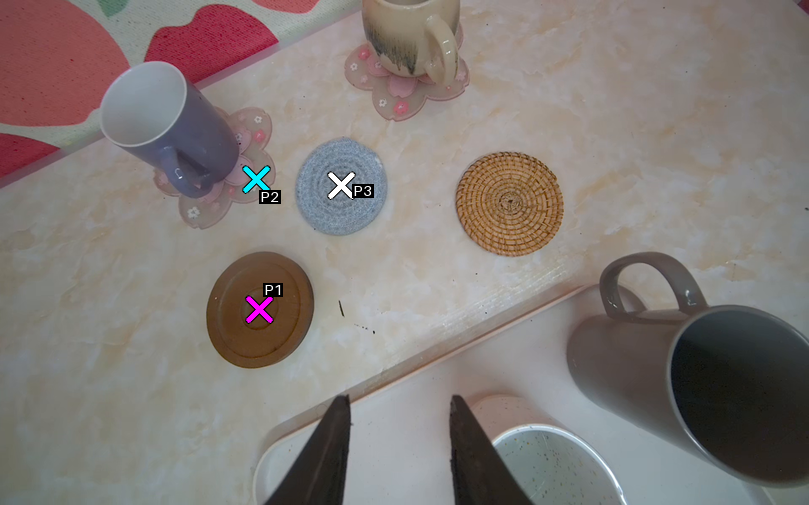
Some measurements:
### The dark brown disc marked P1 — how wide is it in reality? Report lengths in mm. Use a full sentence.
The span of the dark brown disc marked P1 from edge to edge is 112 mm.

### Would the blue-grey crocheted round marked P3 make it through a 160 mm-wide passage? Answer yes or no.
yes

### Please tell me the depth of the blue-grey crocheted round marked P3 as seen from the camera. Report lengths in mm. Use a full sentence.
The depth of the blue-grey crocheted round marked P3 is 315 mm.

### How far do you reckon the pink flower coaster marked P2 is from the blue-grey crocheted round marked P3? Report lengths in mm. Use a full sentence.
distance from the pink flower coaster marked P2 to the blue-grey crocheted round marked P3 is roughly 107 mm

